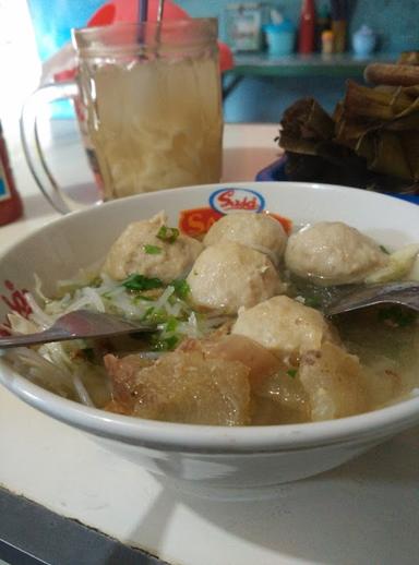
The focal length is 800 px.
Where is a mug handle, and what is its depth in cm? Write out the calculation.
Location: (36, 146)
Opposite edges: (42, 86), (58, 211)
Size in the image = √((58 − 42)² + (211 − 86)²) = 126 px
Physical size ≈ 8.1 cm
Depth = focal length × physical size ÷ size in the image = 800 × 8.1 ÷ 126 = 51.4 cm
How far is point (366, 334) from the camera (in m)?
0.353
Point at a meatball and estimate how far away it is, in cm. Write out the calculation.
Location: (333, 254)
Opposite edges: (285, 252), (387, 257)
Size in the image = √((387 − 285)² + (257 − 252)²) = 102 px
Physical size ≈ 4.9 cm
Depth = focal length × physical size ÷ size in the image = 800 × 4.9 ÷ 102 = 38.4 cm
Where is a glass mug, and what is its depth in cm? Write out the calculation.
Location: (139, 108)
Opposite edges: (40, 187), (217, 47)
Size in the image = √((217 − 40)² + (187 − 47)²) = 226 px
Physical size ≈ 13.2 cm
Depth = focal length × physical size ÷ size in the image = 800 × 13.2 ÷ 226 = 46.7 cm
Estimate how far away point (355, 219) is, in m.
0.410
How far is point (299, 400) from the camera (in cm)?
29.9
